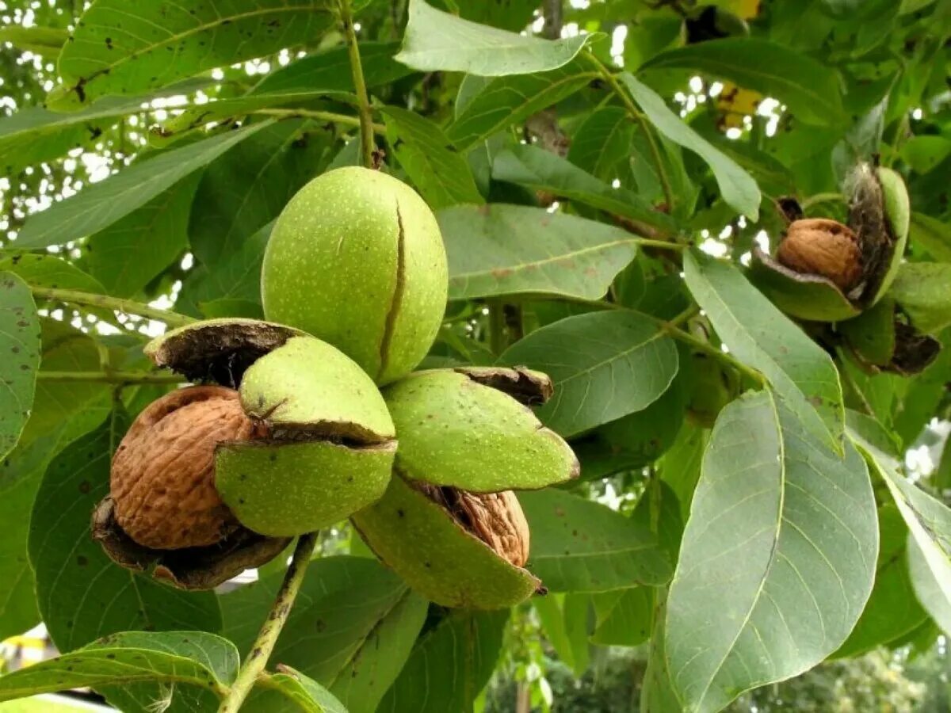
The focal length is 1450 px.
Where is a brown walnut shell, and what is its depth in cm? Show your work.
Position in the image: (177, 470)
Endpoints: (150, 547), (205, 386)
Span in pixels = √((205 − 150)² + (547 − 386)²) = 170 px
Physical span ≈ 4.0 cm
Depth = focal length × physical span / span in pixels = 1450 × 4.0 / 170 = 34.1 cm
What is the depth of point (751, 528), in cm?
37.2
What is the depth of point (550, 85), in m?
0.462
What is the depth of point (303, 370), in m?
0.317
